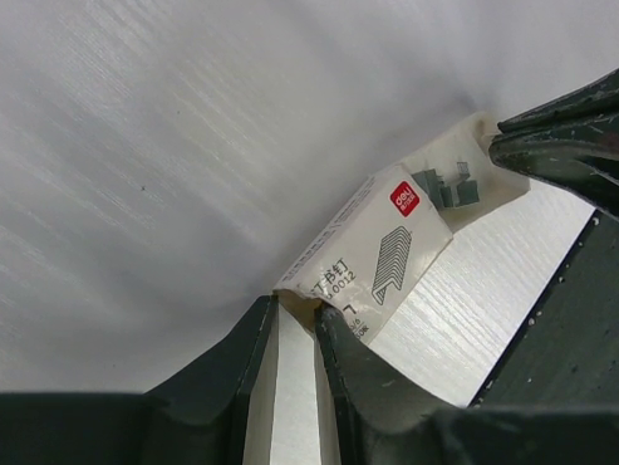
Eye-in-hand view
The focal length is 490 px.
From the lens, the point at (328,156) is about 0.154 meters away.
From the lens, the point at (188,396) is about 0.076 meters away.
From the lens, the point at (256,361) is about 0.094 meters away.
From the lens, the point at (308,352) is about 0.161 meters away.
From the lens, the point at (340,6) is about 0.148 meters away.
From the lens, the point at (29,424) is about 0.032 meters away.
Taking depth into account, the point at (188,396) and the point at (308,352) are 0.089 meters apart.
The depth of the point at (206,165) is 0.135 meters.
